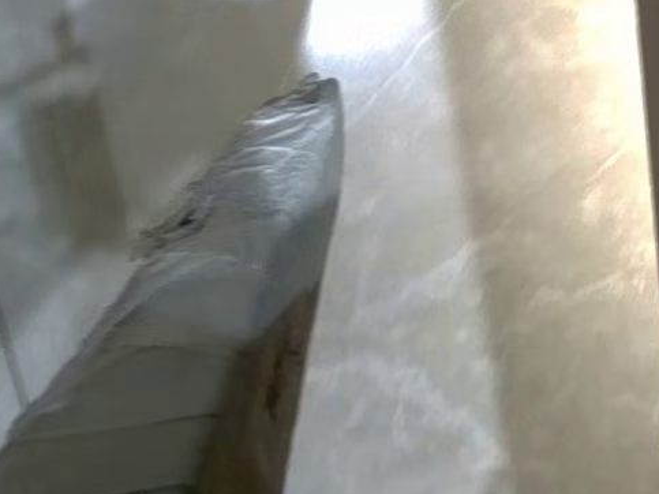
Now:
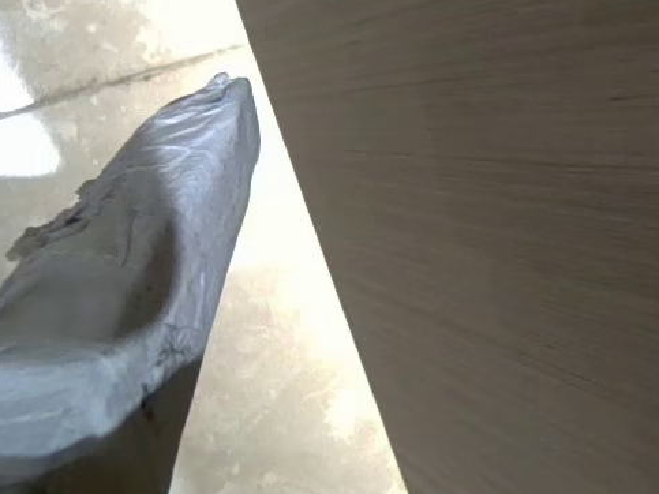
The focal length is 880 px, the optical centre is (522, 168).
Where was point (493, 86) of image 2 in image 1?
out of view
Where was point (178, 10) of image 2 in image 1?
out of view
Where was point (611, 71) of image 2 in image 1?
out of view
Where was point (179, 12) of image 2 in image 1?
out of view
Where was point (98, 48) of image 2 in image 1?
out of view
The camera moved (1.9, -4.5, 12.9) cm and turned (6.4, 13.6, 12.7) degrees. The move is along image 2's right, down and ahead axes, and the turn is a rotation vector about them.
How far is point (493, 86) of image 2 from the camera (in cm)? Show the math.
In image 1: out of view, so can't triangulate
Estimated depth: about 17.5 cm
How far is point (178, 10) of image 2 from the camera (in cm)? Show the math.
In image 1: out of view, so can't triangulate
Estimated depth: about 49.5 cm
